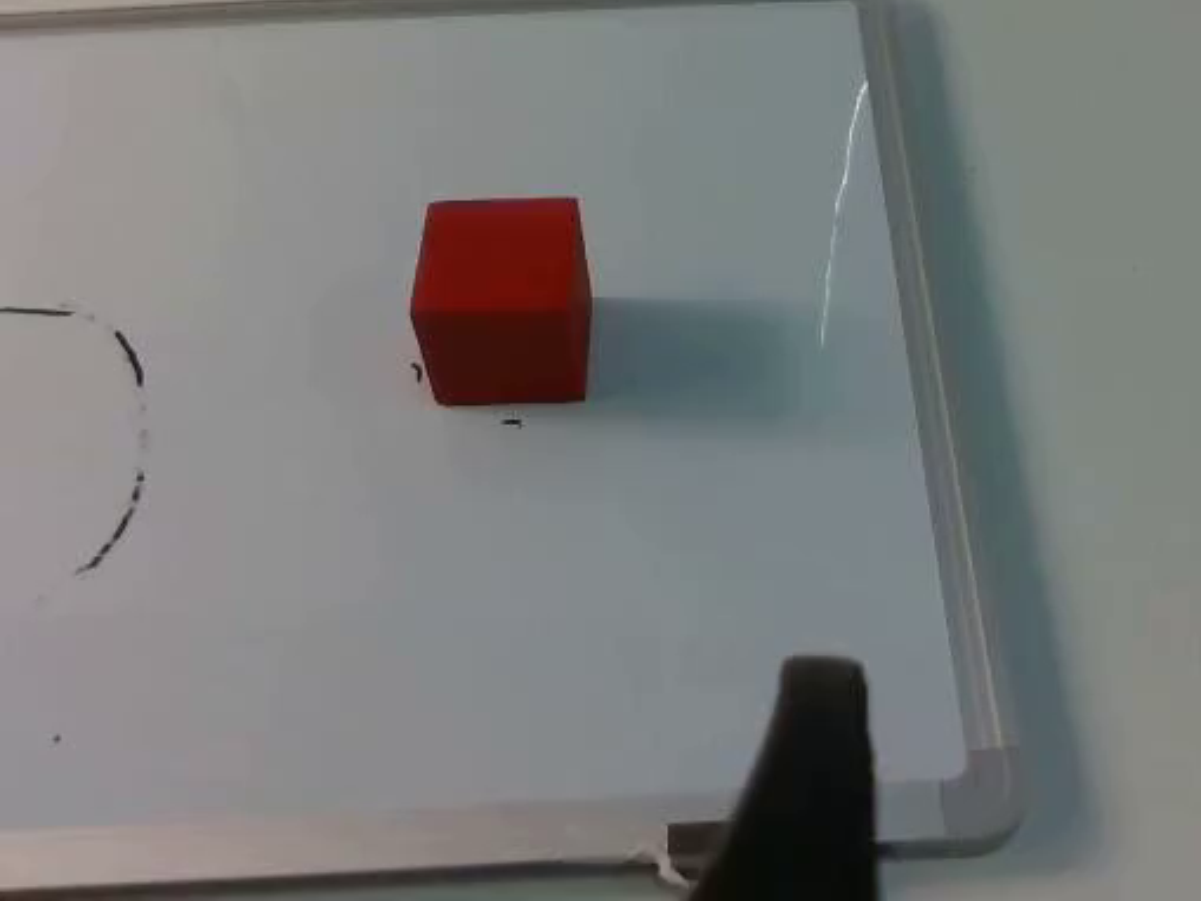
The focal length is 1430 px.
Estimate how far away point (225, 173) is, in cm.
55.9
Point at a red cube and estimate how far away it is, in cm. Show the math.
Pixel: (501, 310)
Edges: (498, 202), (504, 402)
Size in the image = √((504 − 498)² + (402 − 202)²) = 200 px
True size ≈ 6.5 cm
Depth = focal length × true size ÷ size in the image = 1430 × 6.5 ÷ 200 = 46.5 cm
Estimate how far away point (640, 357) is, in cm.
49.2
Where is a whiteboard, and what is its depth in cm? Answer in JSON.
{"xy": [369, 595], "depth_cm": 43.4}
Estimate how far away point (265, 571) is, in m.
0.44
